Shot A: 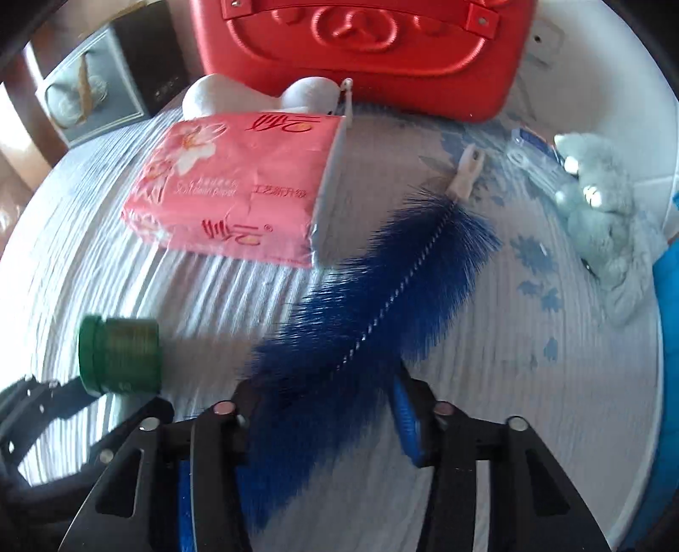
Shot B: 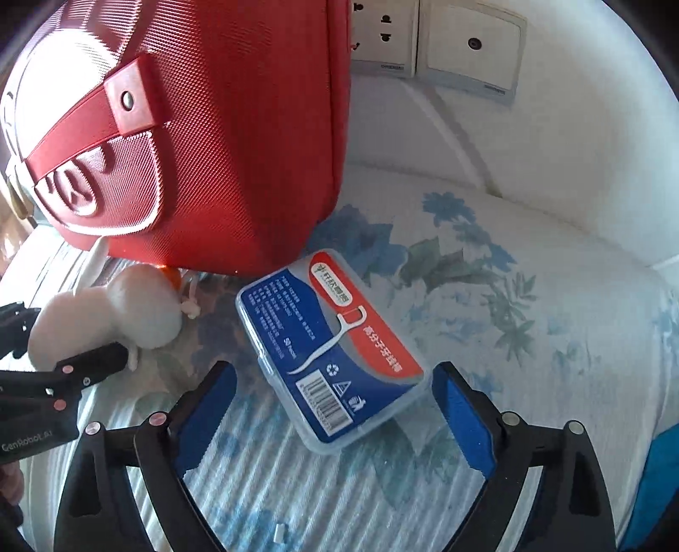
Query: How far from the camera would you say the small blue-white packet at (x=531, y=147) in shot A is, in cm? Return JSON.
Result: {"answer_cm": 17.0}
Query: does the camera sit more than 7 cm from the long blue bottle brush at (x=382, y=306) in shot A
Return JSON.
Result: {"answer": true}
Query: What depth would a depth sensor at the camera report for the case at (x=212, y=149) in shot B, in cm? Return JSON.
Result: {"answer_cm": 7.0}
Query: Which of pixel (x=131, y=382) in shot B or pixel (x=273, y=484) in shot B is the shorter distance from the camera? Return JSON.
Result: {"answer": "pixel (x=273, y=484) in shot B"}
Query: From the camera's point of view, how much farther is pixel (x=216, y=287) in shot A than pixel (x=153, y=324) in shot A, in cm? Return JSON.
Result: {"answer_cm": 2.8}
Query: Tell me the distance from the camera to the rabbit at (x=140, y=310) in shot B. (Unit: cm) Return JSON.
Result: {"answer_cm": 11.4}
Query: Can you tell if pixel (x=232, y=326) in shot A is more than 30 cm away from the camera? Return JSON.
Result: {"answer": false}
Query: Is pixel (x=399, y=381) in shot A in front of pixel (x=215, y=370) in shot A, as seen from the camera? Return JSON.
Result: {"answer": true}
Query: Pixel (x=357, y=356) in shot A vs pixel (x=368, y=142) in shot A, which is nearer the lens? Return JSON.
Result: {"answer": "pixel (x=357, y=356) in shot A"}
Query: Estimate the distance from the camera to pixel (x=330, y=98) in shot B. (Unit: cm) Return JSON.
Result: {"answer_cm": 9.2}
